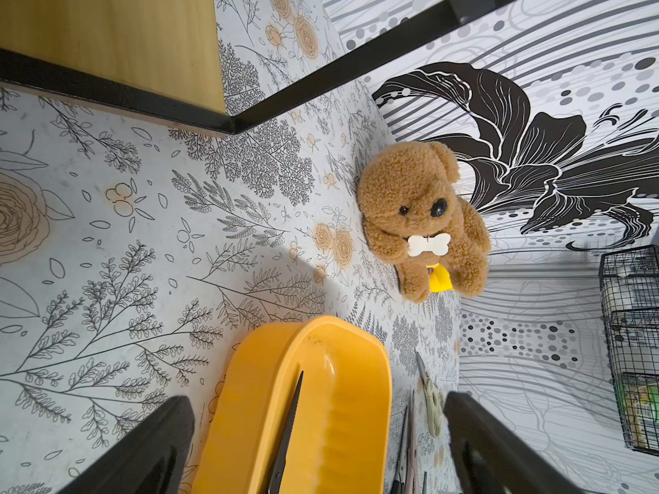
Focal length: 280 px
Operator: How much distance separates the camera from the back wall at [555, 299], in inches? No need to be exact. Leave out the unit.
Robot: 31
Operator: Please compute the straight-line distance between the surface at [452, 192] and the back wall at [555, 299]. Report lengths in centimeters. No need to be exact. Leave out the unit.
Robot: 69
